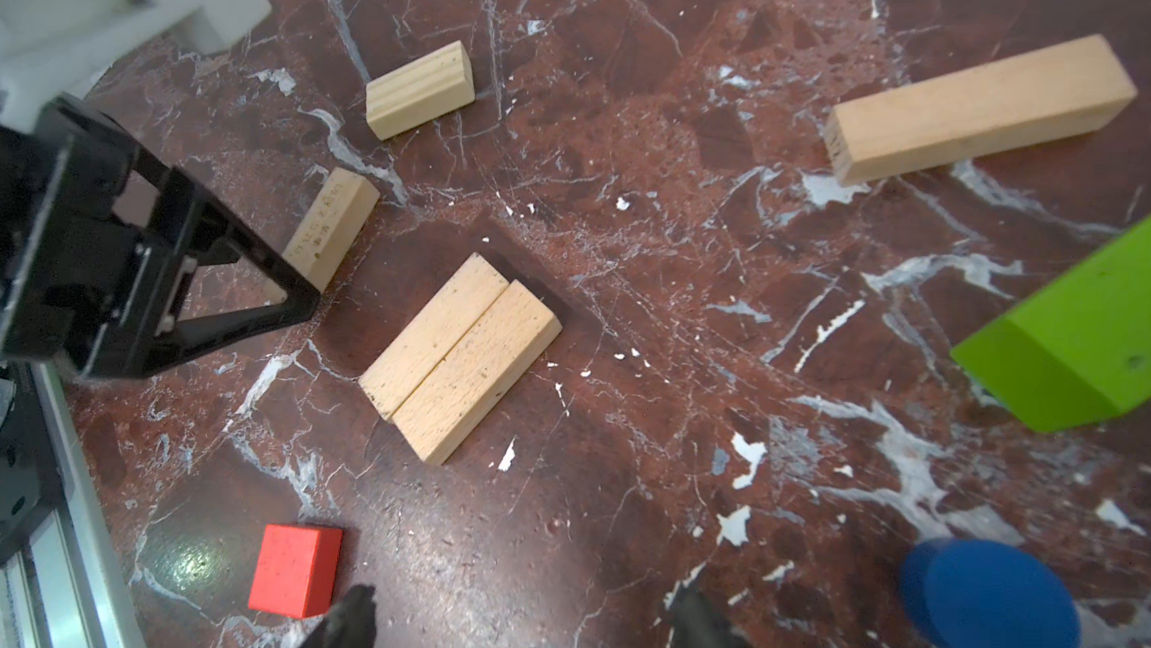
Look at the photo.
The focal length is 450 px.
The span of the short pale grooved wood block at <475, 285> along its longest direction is 0.074 m.
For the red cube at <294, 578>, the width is 0.032 m.
